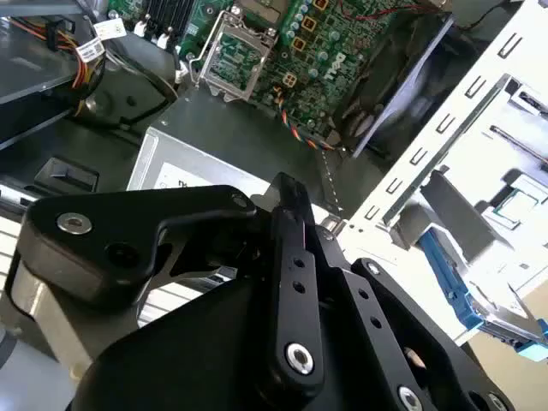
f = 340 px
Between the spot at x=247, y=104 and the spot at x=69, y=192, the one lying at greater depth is the spot at x=247, y=104.
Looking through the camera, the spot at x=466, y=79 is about 17.3 cm away.
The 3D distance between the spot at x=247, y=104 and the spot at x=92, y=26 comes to 14.8 cm.
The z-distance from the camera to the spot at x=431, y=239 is 37.2 cm.
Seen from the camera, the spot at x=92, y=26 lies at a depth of 28.5 cm.
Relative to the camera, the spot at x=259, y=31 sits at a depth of 30.3 cm.
